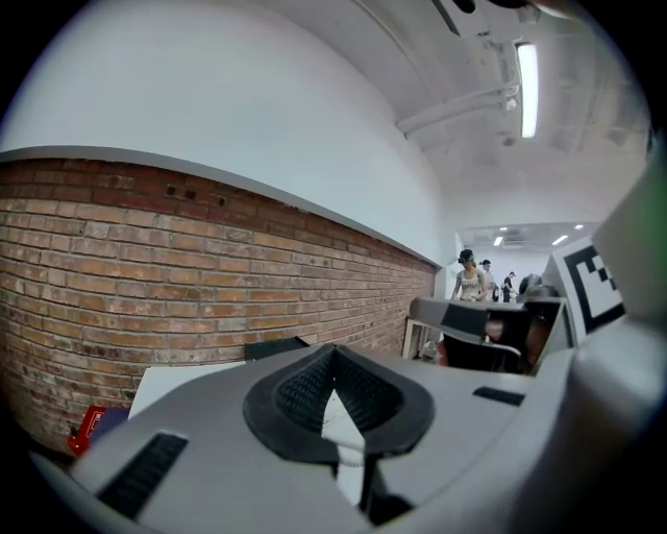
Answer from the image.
[INFO] distance camera to point (239,207): 554 mm.
[INFO] camera-to-point (471,205) distance: 2270 mm.
[INFO] point (288,149)/point (442,208) closer to camera: Point (288,149).
[INFO] straight-line distance point (288,149) to point (286,342): 823 mm.
[INFO] point (255,256) depth estimate: 607 mm.
